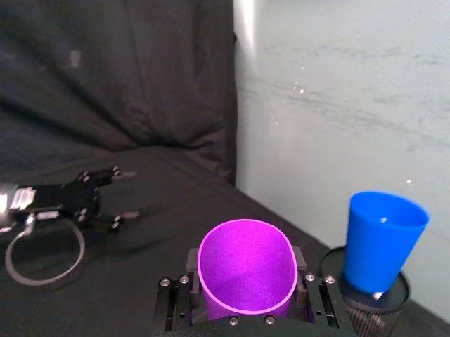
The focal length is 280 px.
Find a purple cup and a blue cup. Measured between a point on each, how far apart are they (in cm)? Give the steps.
Purple cup: at (246, 262), depth: about 17.0 cm
Blue cup: at (380, 258), depth: about 23.4 cm
Difference in the image plane: about 12.1 cm
Depth difference = 23.4 - 17.0 = 6.4 cm
Straight-line distance = sqrt(difference in the image plane^2 + depth difference^2) = sqrt(12.1^2 + 6.4^2) = 13.7 cm
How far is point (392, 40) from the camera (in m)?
0.543
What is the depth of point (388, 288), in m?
0.259
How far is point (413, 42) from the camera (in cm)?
51.6
